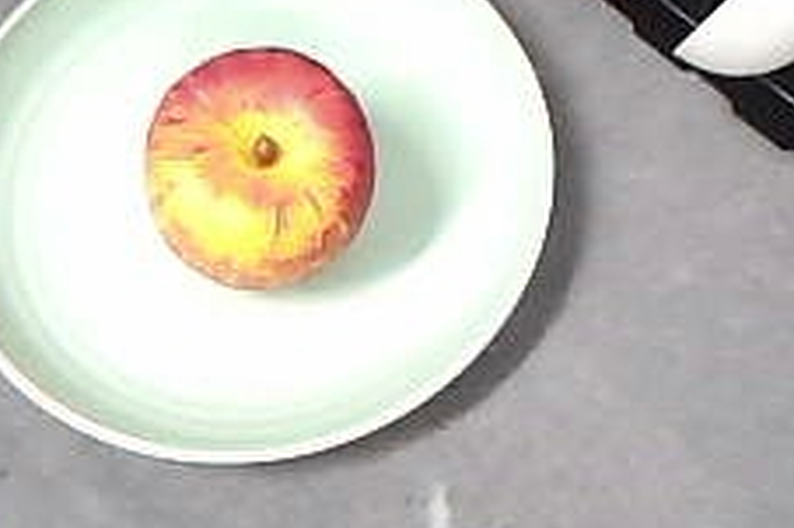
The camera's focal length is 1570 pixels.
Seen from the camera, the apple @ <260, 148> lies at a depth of 18.4 inches.
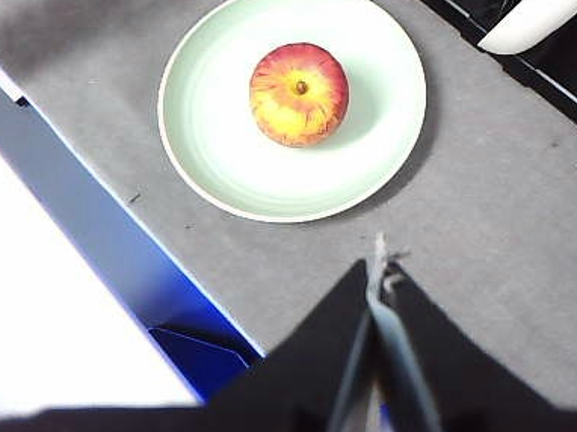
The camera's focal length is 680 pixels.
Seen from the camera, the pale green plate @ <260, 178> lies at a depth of 19.7 inches.
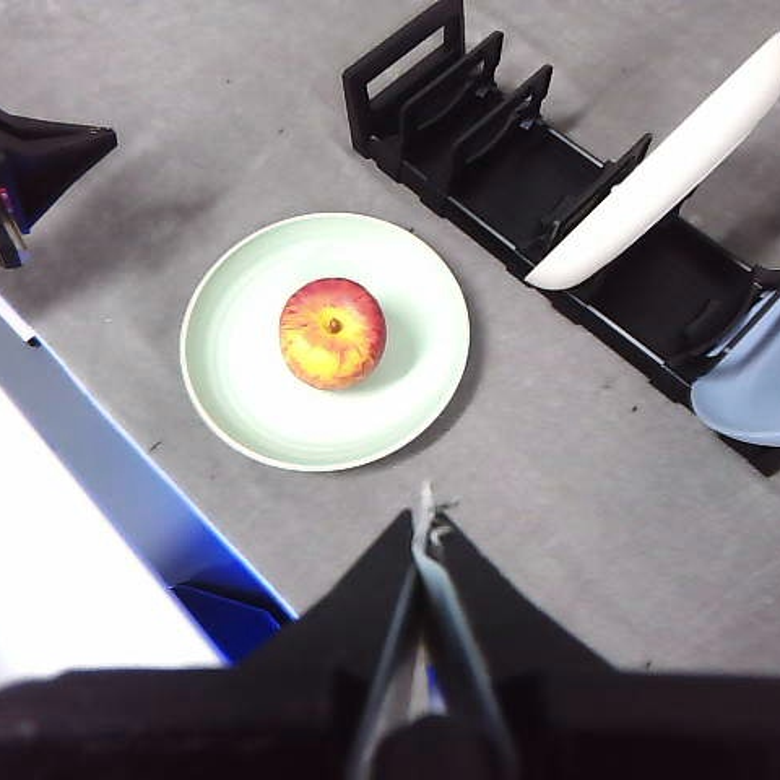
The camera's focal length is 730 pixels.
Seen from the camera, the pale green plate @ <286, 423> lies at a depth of 19.7 inches.
